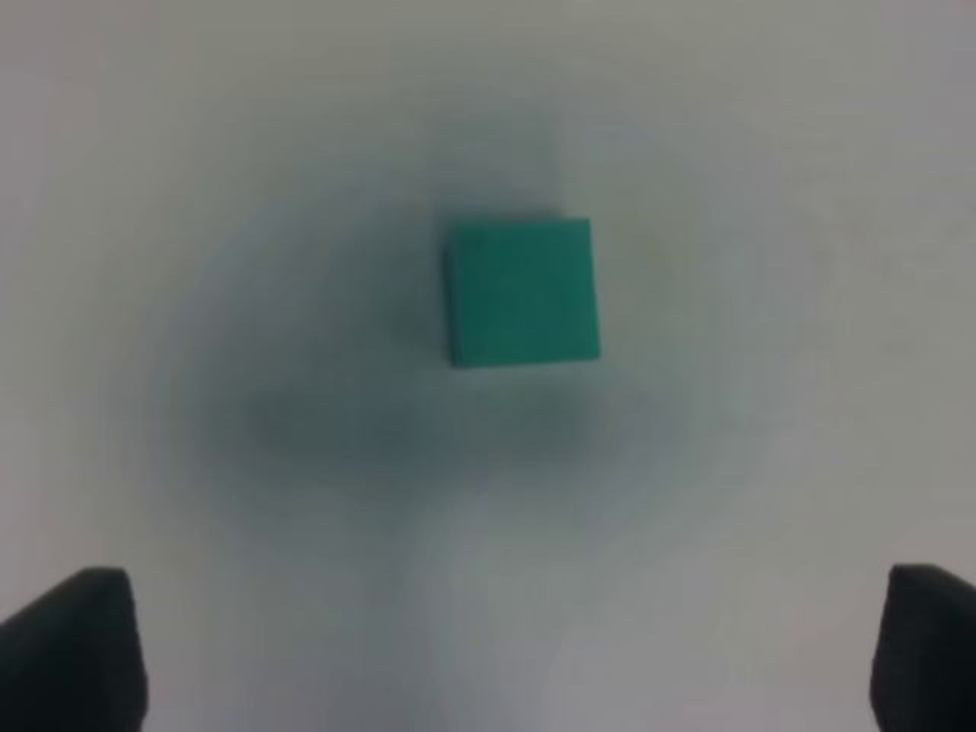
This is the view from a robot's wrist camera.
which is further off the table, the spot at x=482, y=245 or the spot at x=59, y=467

the spot at x=482, y=245

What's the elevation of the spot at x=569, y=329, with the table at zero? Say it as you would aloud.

four centimetres

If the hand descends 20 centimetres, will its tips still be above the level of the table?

no

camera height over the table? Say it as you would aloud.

twenty-nine centimetres

